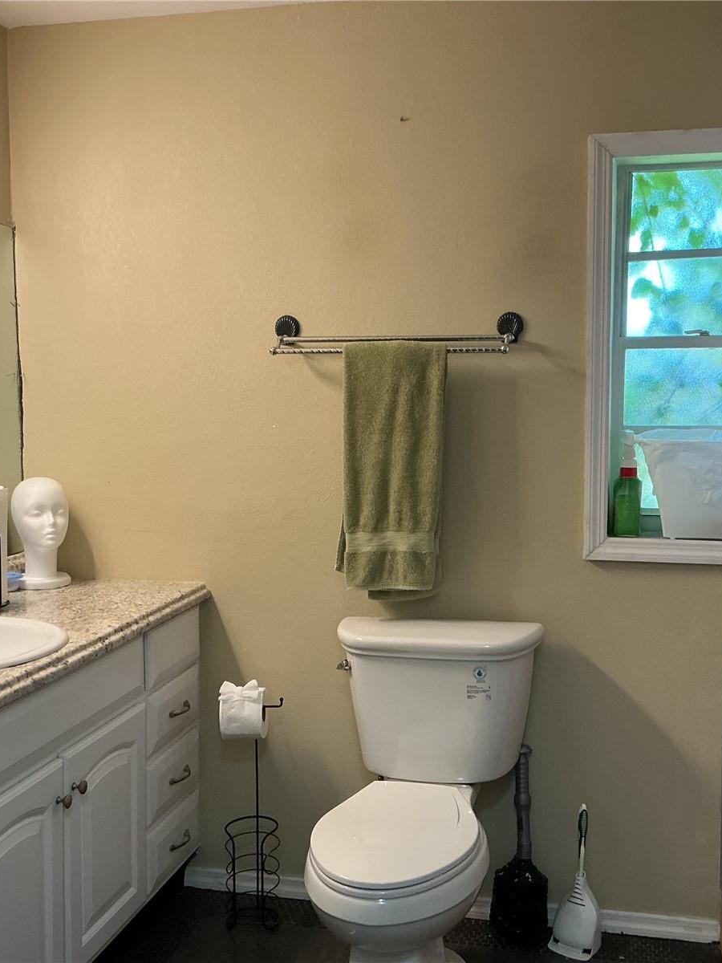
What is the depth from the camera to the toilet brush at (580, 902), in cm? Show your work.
Edges: (586, 805), (552, 952)
Physical size across the line of sight: about 37.0 cm
Size in the image = sqrt((586 - 552)^2 + (952 - 805)^2) = 151 px
Focal length: about 1070 px
Depth = focal length * physical size / size in the image = 1070 * 37.0 / 151 = 262.2 cm
